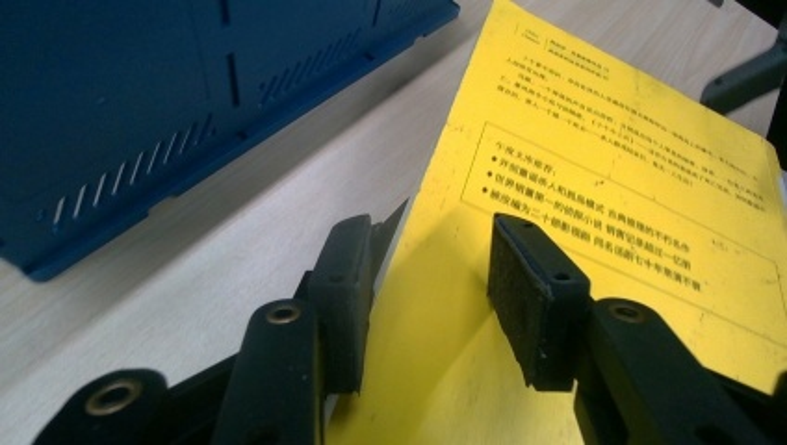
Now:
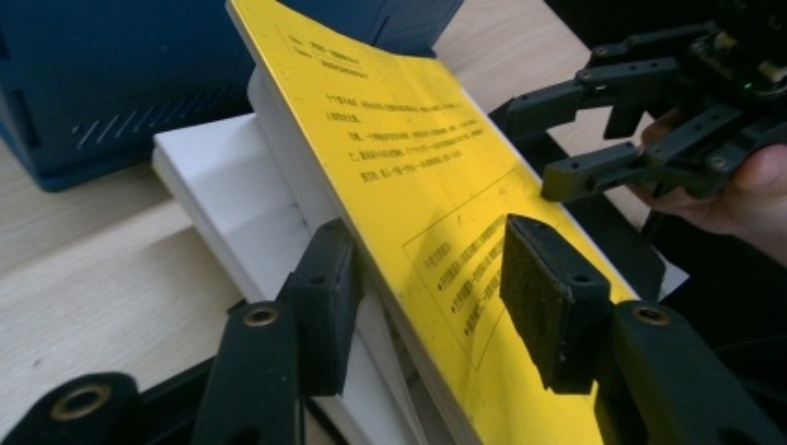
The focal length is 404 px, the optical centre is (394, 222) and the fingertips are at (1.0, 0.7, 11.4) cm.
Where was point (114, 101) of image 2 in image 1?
[71, 173]
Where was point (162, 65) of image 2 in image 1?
[112, 119]
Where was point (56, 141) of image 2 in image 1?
[24, 233]
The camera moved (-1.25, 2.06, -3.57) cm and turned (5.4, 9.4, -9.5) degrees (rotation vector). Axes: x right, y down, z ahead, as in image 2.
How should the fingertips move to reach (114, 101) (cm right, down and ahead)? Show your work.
Match in image 1: (71, 173)
Lens distortion: small
Corrected for the turn = (71, 173) rotated by (-5.4, -9.4, 9.5) degrees = (-37, 140)
Parallax in x = -37 - 114 = -151 px
Pixels from centre = -37 - 394 = -431 px
Depth = (focal length * move right - pixels from centre * move ahead) / parallax = (404 * (-1.25) - (-431) * (-3.57)) / (-151) = (-505 - 1538.67) / (-151) = -2043.67 / (-151) = 13.5 cm
Right of the camera: about -9.5 cm
Down from the camera: about -4.1 cm
From the fingertips = (right, down, depth) - fingertips = (-9.5, -4.1, 13.5) - (1.0, 0.7, 11.4) = (-10.5, -4.8, 2.1) cm
Between the fingers? no
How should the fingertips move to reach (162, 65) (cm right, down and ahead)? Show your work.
Match in image 1: (112, 119)
Lens distortion: small
Corrected for the turn = (112, 119) rotated by (-5.4, -9.4, 9.5) degrees = (31, 92)
Parallax in x = 31 - 162 = -131 px
Pixels from centre = 31 - 394 = -363 px
Depth = (focal length * move right - pixels from centre * move ahead) / parallax = (404 * (-1.25) - (-363) * (-3.57)) / (-131) = (-505 - 1295.91) / (-131) = -1800.91 / (-131) = 13.7 cm
Right of the camera = (x - centre x) * depth / focal length = (162 - 394) * 13.7 / 404 = -7.9 cm
Down from the camera = (y - centre y) * depth / focal length = (65 - 222) * 13.7 / 404 = -5.3 cm
From the fingertips = (right, down, depth) - fingertips = (-7.9, -5.3, 13.7) - (1.0, 0.7, 11.4) = (-8.9, -6.0, 2.3) cm
Between the fingers? no
